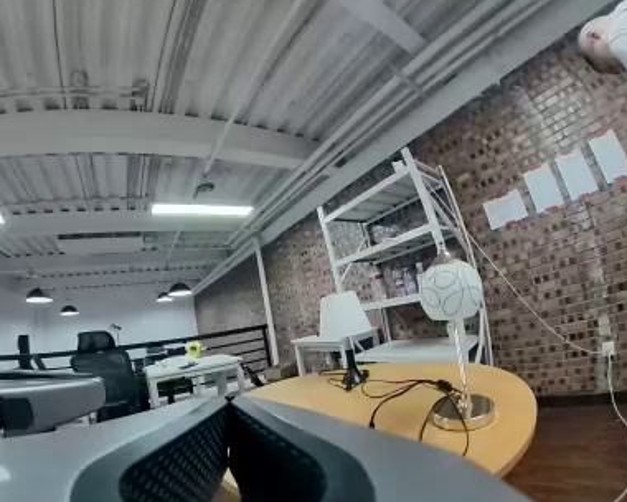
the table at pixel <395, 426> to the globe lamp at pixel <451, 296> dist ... 33 centimetres
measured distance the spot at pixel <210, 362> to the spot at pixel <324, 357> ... 156 centimetres
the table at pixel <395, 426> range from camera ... 51 centimetres
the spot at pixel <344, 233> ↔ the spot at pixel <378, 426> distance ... 238 centimetres
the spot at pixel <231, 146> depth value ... 197 centimetres
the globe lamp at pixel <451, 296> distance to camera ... 45 centimetres
